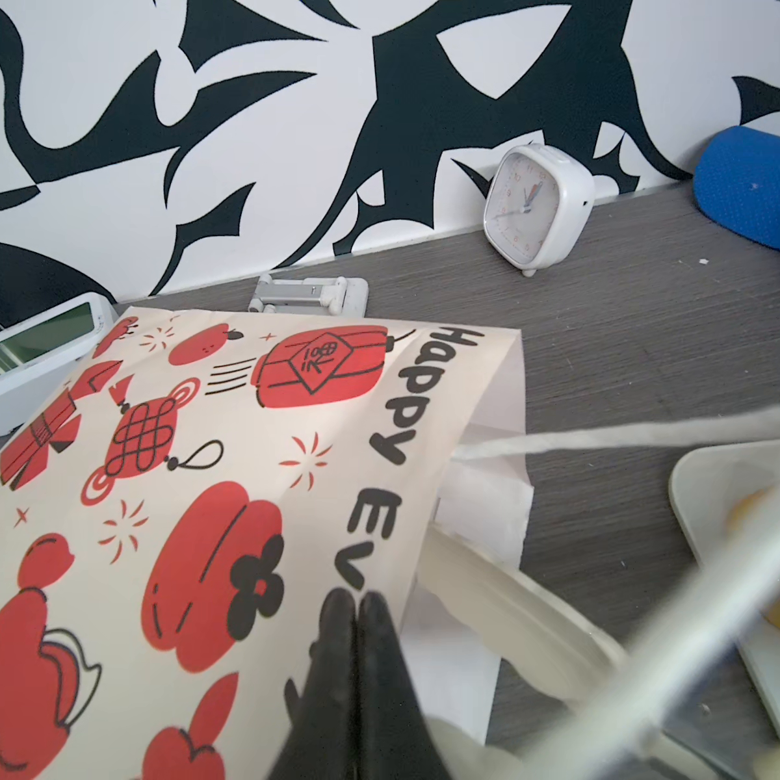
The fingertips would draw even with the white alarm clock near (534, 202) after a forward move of 0.351 metres.
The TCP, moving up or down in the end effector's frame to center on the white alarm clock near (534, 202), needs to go 0.040 metres up.
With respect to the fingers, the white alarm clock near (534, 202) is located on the right.
